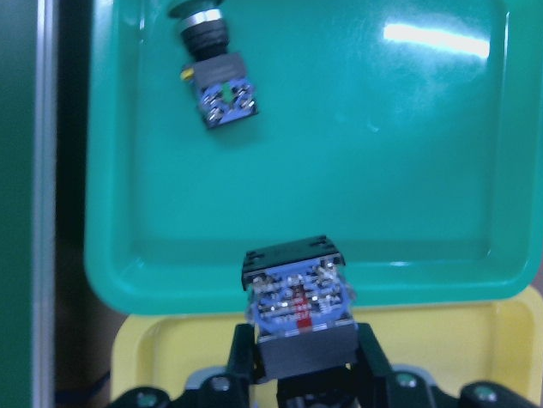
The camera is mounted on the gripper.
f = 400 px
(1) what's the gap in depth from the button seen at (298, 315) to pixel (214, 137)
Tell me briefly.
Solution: Around 132 mm, I think.
